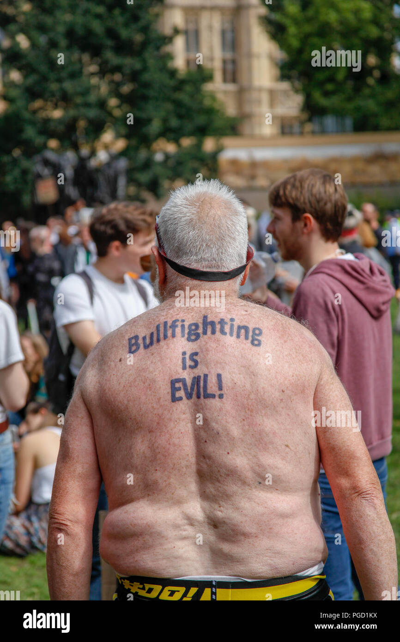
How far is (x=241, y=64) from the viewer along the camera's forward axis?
5725 centimetres

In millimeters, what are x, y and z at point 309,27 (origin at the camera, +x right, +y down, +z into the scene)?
(5744, -15394, 36531)

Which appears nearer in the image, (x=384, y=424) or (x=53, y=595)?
(x=53, y=595)

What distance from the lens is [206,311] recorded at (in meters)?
1.78

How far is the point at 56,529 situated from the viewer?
1.80 meters

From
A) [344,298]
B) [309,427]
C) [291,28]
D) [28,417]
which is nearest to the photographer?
[309,427]

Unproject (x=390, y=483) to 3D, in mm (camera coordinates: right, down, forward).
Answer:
(1459, 1243, 5328)

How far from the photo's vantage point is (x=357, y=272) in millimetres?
2781

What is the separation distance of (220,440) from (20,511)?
3.58 metres

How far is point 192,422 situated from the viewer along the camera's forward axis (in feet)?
5.59

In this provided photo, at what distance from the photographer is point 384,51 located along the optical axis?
37.6 metres

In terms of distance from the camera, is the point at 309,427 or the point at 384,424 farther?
the point at 384,424

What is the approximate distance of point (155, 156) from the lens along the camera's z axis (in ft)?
98.7

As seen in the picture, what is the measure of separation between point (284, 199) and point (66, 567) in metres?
1.72

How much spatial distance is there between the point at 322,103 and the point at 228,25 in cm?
2523

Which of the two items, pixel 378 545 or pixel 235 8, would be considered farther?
pixel 235 8

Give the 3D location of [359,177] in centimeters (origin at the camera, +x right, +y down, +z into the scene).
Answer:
(771, -692, 3369)

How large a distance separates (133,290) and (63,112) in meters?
27.2

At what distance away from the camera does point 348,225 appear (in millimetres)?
4633

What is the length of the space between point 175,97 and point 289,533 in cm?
3122

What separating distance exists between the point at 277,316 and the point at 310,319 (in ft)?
2.76

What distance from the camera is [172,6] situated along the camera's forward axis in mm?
56375

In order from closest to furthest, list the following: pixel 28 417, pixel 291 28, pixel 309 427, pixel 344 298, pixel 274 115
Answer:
pixel 309 427 → pixel 344 298 → pixel 28 417 → pixel 291 28 → pixel 274 115
